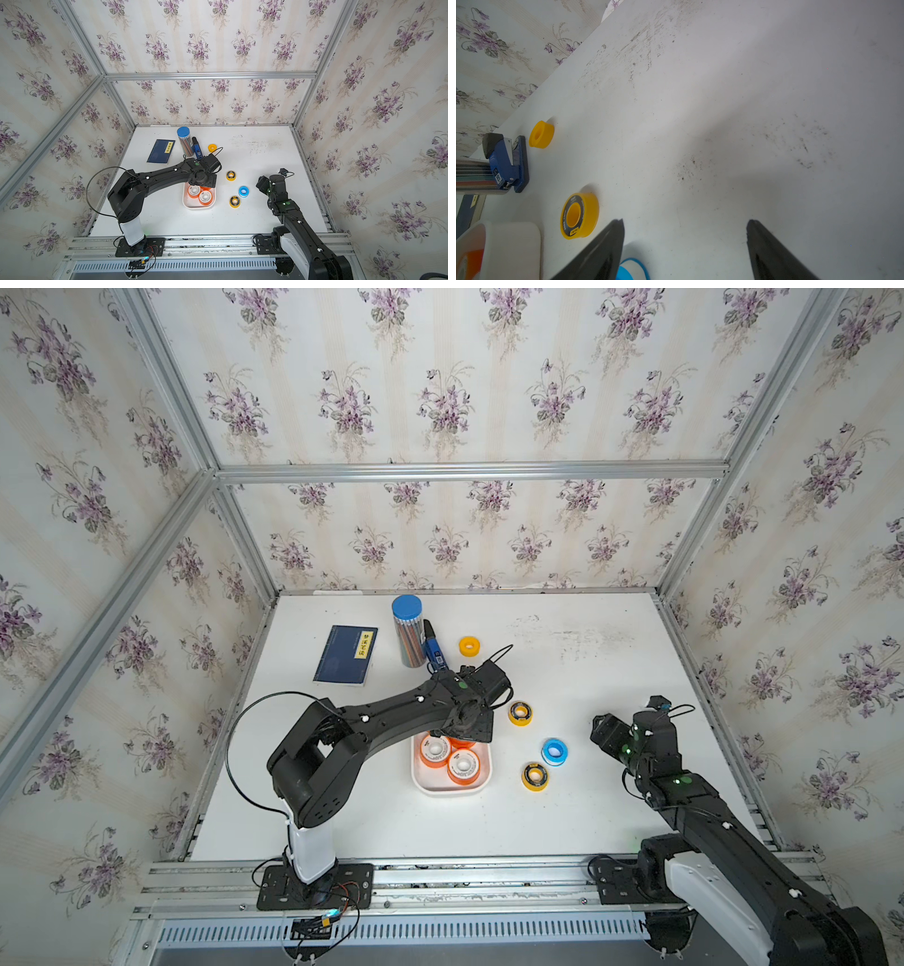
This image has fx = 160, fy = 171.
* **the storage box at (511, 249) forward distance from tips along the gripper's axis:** 6.5 centimeters
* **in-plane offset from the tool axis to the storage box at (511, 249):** 23.5 centimeters left and 13.5 centimeters down
